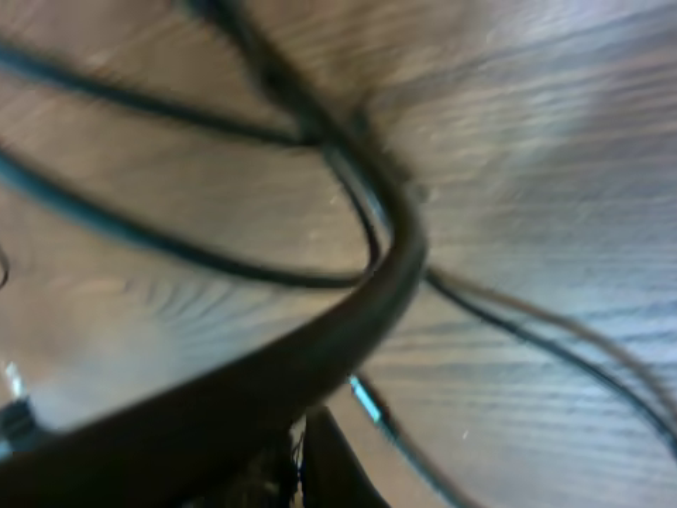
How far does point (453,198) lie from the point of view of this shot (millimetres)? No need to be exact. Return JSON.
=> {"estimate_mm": 190}
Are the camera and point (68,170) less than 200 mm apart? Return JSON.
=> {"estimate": false}
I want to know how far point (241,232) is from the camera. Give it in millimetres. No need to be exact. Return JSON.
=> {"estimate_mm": 266}
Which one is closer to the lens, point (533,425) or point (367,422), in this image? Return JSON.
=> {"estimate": "point (533,425)"}
